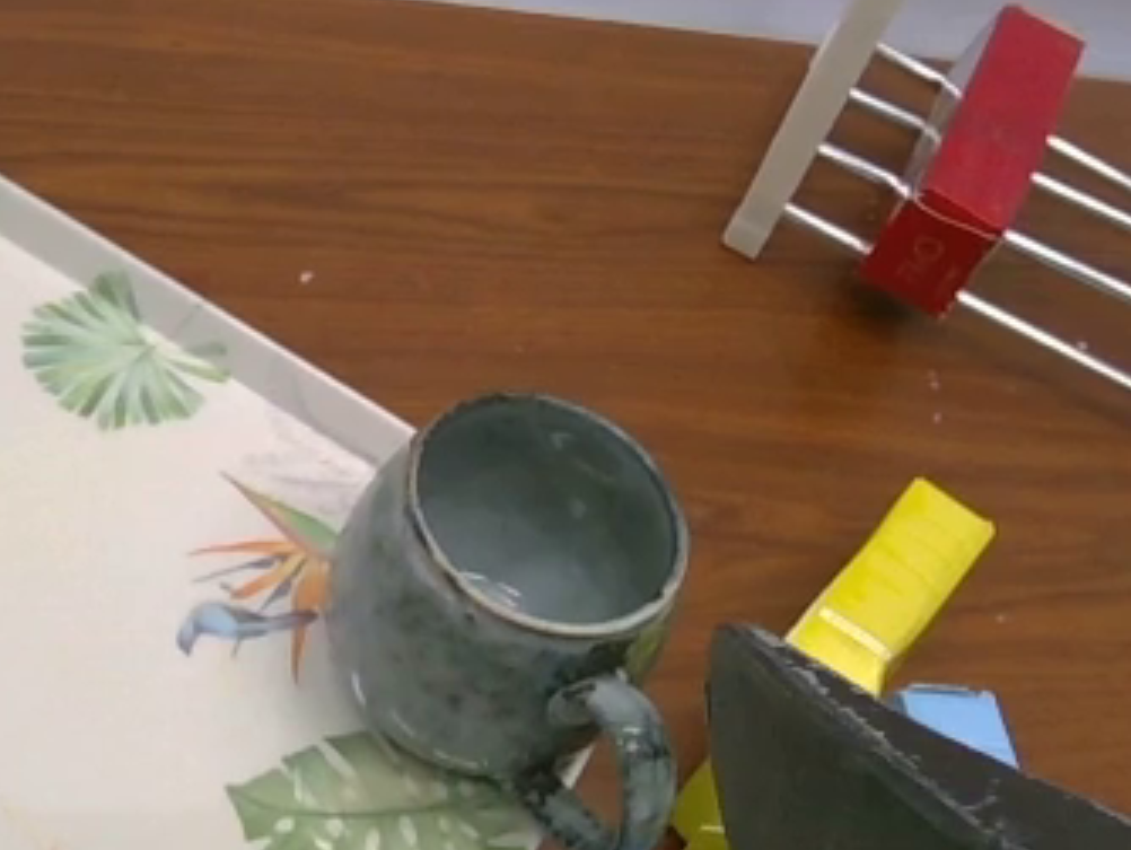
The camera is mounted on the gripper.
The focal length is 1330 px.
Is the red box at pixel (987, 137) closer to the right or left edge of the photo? right
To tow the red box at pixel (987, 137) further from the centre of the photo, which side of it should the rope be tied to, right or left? right
